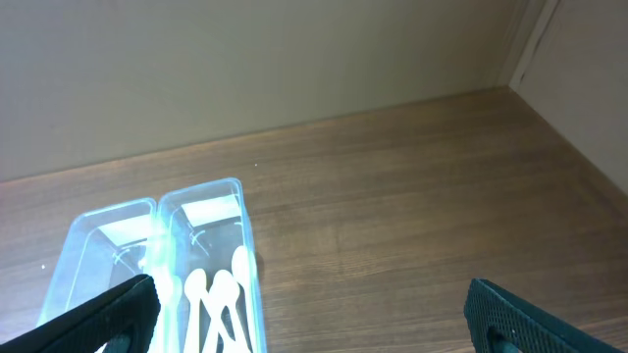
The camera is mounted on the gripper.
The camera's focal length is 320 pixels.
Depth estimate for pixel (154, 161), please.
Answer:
70.7 cm or so.
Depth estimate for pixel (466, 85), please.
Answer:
73.6 cm or so.
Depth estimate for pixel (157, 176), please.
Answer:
67.4 cm or so.
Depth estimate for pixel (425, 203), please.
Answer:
55.5 cm or so.
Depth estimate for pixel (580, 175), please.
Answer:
55.9 cm or so.
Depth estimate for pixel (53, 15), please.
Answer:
48.9 cm or so.
